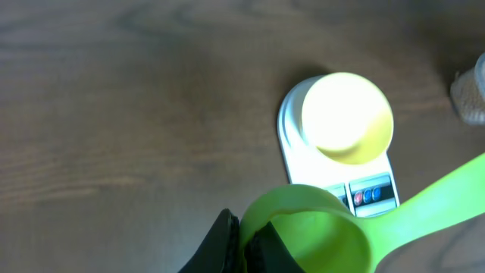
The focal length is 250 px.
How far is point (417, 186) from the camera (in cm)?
38.4
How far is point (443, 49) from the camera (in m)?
0.449
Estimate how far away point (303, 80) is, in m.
0.399
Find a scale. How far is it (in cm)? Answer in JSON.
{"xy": [361, 184], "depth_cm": 35.1}
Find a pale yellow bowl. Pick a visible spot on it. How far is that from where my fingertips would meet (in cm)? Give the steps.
Where the fingertips would meet: at (242, 223), depth ≈ 9.5 cm
Pale yellow bowl: at (347, 121), depth ≈ 34.5 cm
Forward = object depth - fingertip depth = 34.5 - 9.5 = 25.0 cm
Right of the fingertips ≈ 14.6 cm
Down from the fingertips ≈ -5.4 cm
Total distance = √(forward² + right² + down²) = √(25.0² + 14.6² + (-5.4)²) = 29.5 cm
